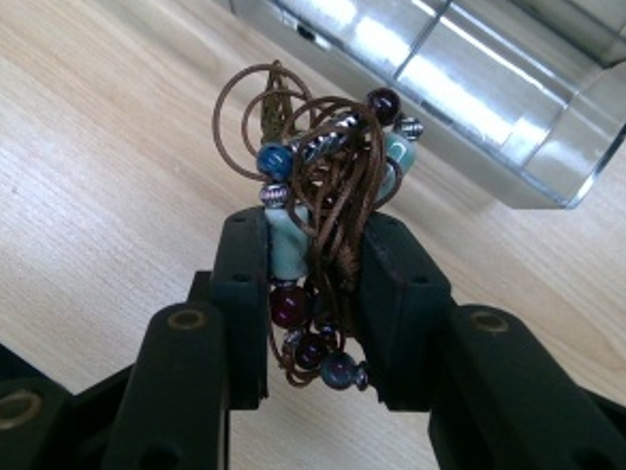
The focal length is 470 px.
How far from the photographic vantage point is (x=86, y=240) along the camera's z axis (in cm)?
17.1

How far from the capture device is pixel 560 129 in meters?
0.18

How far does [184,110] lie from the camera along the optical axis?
173mm

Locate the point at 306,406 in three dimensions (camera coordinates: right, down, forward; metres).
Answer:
(-0.003, 0.066, 0.179)

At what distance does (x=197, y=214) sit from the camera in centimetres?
17.4

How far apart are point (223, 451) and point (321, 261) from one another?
0.162 feet

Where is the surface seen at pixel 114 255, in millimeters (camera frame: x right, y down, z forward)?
(-76, 8, 172)

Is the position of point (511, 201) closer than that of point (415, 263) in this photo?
No

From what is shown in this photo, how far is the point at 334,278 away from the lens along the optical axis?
0.327ft

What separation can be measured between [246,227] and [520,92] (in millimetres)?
136

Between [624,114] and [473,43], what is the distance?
61 millimetres

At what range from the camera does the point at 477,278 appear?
183mm

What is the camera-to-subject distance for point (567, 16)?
0.18 metres

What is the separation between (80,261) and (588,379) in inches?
7.89

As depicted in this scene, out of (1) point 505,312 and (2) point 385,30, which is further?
(2) point 385,30

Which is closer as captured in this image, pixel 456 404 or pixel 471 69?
pixel 456 404

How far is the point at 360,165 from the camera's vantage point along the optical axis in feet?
0.30

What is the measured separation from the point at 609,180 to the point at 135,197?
0.18 metres

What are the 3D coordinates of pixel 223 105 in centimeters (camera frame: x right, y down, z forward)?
(-3.4, -4.9, 17.4)

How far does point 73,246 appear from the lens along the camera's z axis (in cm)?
17.1
